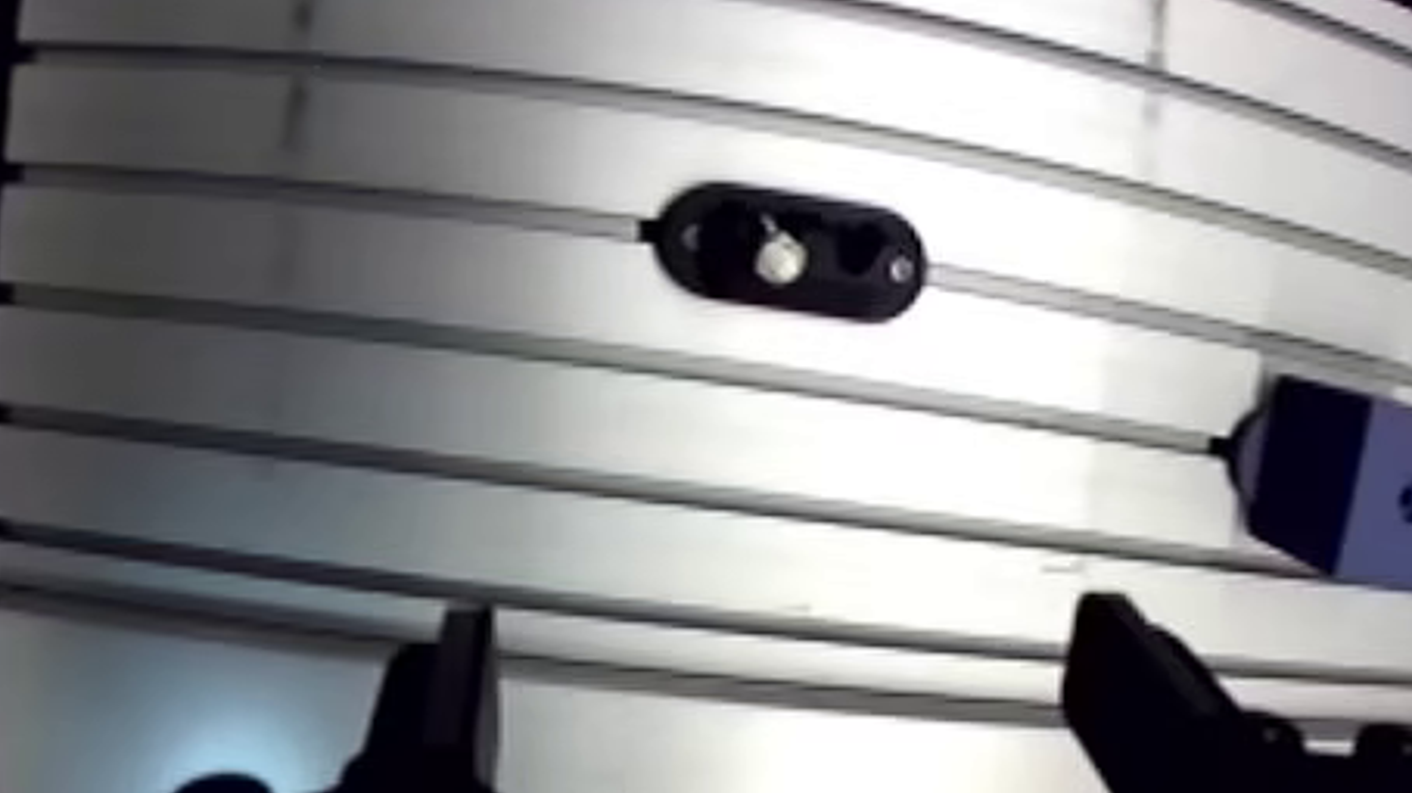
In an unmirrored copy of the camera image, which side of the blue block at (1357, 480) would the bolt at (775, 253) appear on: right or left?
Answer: left
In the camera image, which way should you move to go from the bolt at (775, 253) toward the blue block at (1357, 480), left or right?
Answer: right
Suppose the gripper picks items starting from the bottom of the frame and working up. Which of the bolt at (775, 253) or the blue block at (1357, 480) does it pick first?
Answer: the blue block
